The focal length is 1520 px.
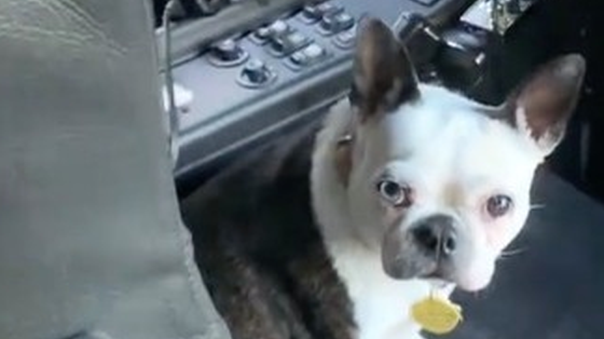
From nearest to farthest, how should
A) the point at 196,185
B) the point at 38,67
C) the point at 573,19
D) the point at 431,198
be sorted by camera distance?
the point at 38,67, the point at 431,198, the point at 196,185, the point at 573,19

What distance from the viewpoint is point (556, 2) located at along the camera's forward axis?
1566 mm

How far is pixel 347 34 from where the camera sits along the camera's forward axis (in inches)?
56.0

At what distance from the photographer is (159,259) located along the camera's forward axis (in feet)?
2.22

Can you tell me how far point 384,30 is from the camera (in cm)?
107

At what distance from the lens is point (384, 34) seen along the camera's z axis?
3.52 feet

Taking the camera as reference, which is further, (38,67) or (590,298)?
(590,298)

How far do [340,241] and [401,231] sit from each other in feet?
0.29

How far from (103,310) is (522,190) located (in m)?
0.49

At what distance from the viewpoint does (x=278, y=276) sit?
3.78 feet

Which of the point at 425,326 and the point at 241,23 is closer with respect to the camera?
the point at 425,326

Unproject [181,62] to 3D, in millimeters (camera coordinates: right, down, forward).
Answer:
(-109, -98, 1402)

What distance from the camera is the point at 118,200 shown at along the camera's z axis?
644mm

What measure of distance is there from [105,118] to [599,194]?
129 centimetres

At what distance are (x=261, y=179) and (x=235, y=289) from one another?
100 millimetres

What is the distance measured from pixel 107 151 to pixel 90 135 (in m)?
0.01

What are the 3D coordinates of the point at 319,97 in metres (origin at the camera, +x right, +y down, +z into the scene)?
(0.02, -0.07, 1.38)

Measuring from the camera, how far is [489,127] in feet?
3.59

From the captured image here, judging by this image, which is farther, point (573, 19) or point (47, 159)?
point (573, 19)

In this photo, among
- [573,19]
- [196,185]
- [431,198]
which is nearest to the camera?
[431,198]

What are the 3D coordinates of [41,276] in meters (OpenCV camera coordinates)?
(-0.11, 0.04, 0.64)

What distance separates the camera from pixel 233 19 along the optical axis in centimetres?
143

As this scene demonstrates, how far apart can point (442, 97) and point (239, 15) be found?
0.36m
